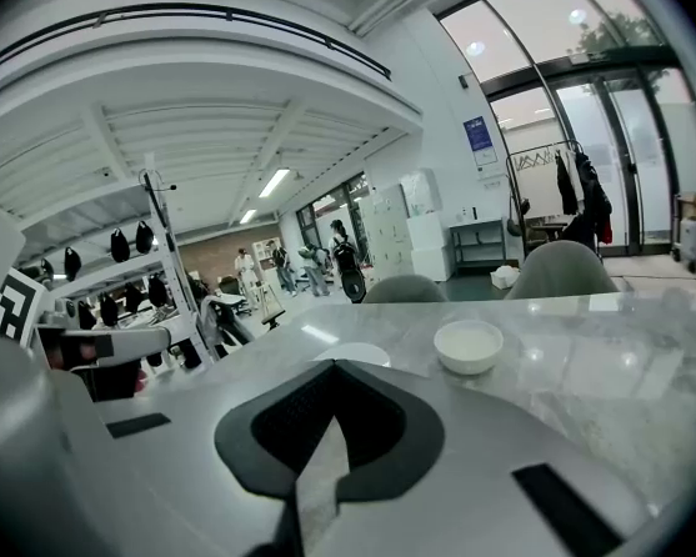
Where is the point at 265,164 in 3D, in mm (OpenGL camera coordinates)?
(-1248, 1742, -2424)

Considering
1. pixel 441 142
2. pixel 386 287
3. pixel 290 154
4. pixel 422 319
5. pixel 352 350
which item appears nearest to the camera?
pixel 352 350

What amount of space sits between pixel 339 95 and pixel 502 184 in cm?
230.8

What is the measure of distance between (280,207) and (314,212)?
3.138 feet

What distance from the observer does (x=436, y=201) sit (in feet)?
8.430

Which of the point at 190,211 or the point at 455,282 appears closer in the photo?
the point at 455,282

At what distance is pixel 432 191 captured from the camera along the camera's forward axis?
99.40 inches

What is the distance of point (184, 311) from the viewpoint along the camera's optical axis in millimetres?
762

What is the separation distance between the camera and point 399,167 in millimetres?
2939

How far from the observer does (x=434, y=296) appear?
50.9 cm

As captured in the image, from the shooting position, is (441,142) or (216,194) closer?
(441,142)

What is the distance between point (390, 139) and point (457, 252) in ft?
7.307

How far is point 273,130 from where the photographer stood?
191.3cm

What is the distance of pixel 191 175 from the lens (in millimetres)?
2099

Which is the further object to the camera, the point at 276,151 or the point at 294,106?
the point at 276,151

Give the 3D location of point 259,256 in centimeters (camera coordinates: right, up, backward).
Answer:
(-236.3, 56.9, -468.1)

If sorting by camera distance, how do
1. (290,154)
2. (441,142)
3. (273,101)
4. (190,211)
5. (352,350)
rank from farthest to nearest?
(190,211) → (290,154) → (441,142) → (273,101) → (352,350)

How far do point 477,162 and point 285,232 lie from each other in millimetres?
4342

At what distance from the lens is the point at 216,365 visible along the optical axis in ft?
1.408

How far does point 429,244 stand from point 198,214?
15.835ft

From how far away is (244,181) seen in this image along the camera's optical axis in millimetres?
3044

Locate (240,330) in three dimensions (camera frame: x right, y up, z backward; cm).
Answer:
(-63.8, -31.8, -101.4)

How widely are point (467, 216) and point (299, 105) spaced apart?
261.4 centimetres
